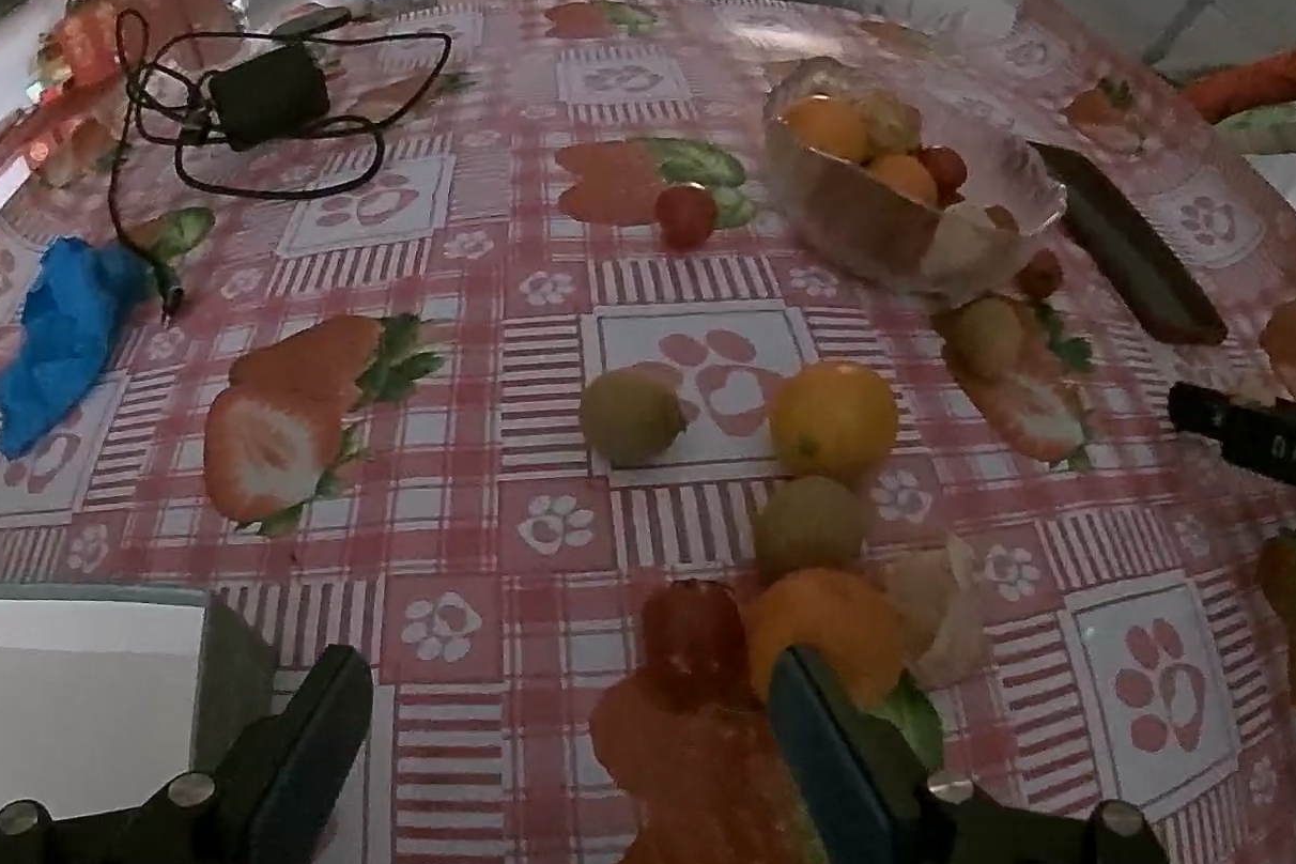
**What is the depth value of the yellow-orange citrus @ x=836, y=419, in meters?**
Approximately 0.150 meters

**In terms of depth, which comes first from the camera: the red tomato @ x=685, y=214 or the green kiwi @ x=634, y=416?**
The green kiwi

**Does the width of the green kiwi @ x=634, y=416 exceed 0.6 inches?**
Yes

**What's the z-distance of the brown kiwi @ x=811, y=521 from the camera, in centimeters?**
Approximately 14.4 centimeters

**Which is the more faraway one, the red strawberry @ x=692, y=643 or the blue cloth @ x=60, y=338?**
The blue cloth

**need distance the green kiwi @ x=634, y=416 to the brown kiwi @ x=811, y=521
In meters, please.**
Approximately 0.051 meters

